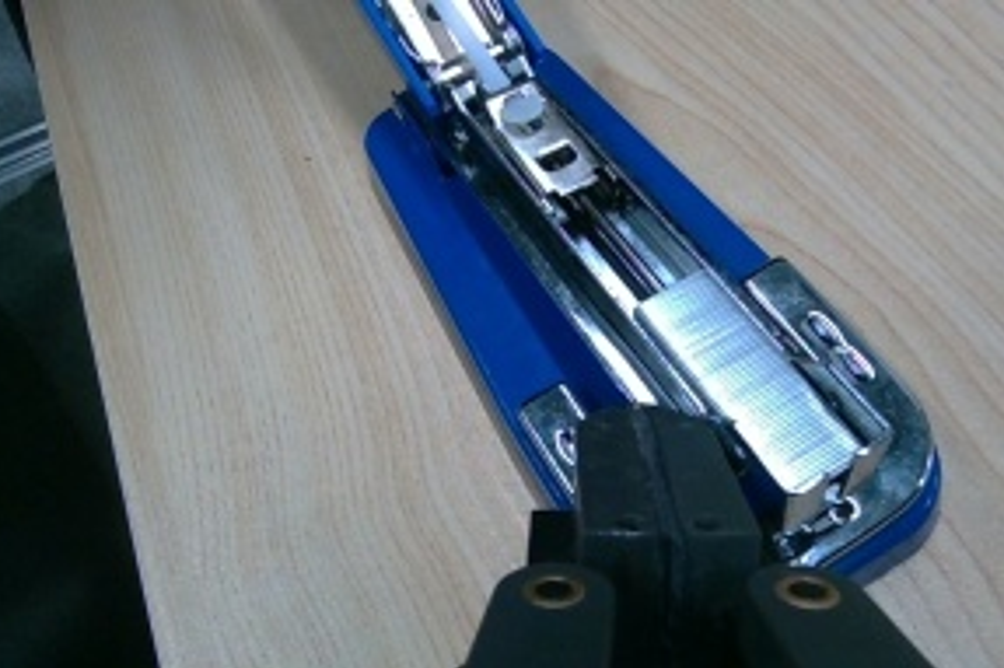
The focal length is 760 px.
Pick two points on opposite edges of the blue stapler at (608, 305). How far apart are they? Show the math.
True size ≈ 5.7 cm
Edges: (502, 419), (708, 200)
Size in the image = √((708 - 502)² + (419 - 200)²) = 301 px
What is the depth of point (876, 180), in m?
0.15
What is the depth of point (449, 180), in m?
0.15
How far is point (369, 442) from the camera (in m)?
0.14
